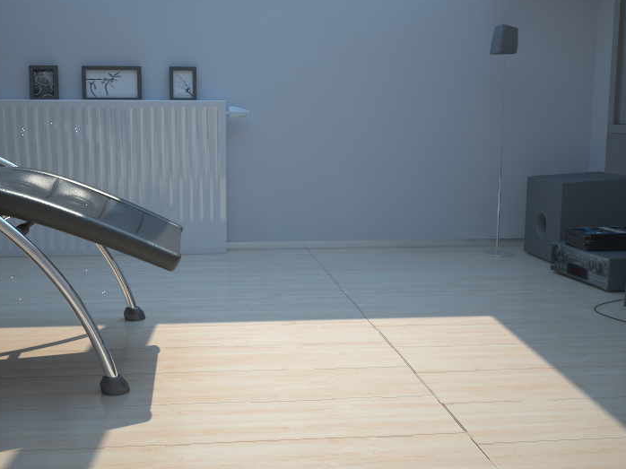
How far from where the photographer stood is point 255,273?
3.67 m

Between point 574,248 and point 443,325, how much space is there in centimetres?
108

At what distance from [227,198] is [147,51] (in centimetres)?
87

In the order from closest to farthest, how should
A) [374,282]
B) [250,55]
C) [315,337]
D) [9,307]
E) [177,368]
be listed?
[177,368]
[315,337]
[9,307]
[374,282]
[250,55]

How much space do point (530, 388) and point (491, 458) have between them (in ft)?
1.62

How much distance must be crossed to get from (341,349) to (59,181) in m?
1.07

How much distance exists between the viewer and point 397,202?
14.5ft

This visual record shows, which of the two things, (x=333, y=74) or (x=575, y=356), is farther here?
(x=333, y=74)

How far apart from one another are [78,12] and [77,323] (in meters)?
1.95

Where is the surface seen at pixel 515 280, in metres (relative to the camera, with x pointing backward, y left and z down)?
(-3.59, -0.90, 0.20)

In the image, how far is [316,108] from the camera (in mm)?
4263

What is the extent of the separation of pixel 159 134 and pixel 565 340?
7.53 feet

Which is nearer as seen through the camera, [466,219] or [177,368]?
[177,368]

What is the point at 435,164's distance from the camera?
4410 mm

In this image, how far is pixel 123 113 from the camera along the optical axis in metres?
3.99

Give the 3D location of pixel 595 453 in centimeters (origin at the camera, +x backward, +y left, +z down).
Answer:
(-176, -61, 47)

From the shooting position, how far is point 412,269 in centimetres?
381

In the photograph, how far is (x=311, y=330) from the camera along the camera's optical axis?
2.71 metres

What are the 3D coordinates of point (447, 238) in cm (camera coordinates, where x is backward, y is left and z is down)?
(-448, -75, 2)

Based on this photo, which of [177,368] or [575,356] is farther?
[575,356]

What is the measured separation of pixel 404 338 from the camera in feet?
8.62

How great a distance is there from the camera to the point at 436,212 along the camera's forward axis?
4.45 meters

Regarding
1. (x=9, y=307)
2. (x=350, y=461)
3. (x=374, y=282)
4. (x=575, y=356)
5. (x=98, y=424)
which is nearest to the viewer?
(x=350, y=461)
